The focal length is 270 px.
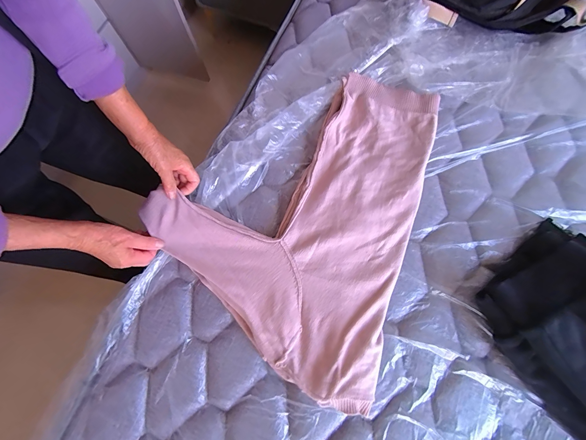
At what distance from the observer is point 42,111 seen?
1.258ft

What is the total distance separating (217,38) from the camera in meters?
1.428

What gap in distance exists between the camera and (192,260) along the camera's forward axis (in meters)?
0.449

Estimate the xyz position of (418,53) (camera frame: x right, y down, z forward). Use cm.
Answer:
(26.2, -34.8, 56.5)

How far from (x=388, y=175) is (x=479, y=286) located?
9.65 inches

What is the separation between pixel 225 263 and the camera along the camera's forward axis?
45.5 cm

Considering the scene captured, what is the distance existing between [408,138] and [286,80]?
29.7cm

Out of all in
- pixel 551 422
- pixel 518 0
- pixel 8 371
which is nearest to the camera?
pixel 551 422

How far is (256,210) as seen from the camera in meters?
0.506

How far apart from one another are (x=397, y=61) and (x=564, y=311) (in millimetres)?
537

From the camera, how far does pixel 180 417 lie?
1.335ft

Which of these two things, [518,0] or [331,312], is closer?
[331,312]

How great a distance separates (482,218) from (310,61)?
48.9 cm

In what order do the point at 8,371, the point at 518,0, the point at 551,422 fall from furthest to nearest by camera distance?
1. the point at 8,371
2. the point at 518,0
3. the point at 551,422

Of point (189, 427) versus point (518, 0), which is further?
point (518, 0)

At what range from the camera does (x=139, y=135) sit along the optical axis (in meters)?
0.397

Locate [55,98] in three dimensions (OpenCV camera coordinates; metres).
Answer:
(-0.344, -0.177, 0.391)

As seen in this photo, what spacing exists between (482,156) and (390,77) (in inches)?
9.90

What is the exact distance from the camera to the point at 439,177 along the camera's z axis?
20.62 inches

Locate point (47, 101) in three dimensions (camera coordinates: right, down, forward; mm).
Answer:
(-351, -169, 386)

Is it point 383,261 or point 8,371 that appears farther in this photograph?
point 8,371

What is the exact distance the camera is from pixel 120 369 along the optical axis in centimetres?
44.3

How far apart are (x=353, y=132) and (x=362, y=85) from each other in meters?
0.110
